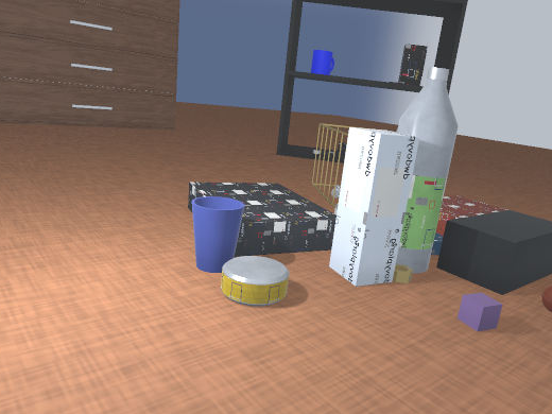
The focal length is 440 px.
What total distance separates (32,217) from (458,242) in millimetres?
708

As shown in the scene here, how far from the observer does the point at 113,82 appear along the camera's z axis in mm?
2055

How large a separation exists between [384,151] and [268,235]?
0.754 feet

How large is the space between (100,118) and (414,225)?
1.777 m

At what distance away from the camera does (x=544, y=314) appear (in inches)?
22.94

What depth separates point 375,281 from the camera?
2.056 ft

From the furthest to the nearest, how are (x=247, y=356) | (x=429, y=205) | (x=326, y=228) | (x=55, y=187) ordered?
(x=55, y=187) → (x=326, y=228) → (x=429, y=205) → (x=247, y=356)

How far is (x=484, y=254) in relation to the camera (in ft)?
2.138

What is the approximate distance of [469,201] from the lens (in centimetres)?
100.4

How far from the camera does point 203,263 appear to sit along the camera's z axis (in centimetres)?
61.2

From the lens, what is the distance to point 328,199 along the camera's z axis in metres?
1.109

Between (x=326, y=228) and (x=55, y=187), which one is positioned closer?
(x=326, y=228)

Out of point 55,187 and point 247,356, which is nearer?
point 247,356

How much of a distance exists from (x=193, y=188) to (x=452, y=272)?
0.500 m

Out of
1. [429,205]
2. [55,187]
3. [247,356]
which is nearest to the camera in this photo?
[247,356]

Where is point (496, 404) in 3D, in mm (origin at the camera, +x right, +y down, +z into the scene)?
(202, 181, 387)

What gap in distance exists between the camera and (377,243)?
0.608 metres

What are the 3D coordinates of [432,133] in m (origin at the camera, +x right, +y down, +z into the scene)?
(0.227, -0.107, 0.630)

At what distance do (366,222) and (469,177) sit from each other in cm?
139.5

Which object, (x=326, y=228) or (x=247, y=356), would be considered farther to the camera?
(x=326, y=228)

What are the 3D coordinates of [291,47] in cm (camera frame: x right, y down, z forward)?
(6.1, -61.9, 172.3)

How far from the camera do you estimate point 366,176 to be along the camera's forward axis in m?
0.587

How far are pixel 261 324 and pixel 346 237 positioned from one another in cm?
20.5
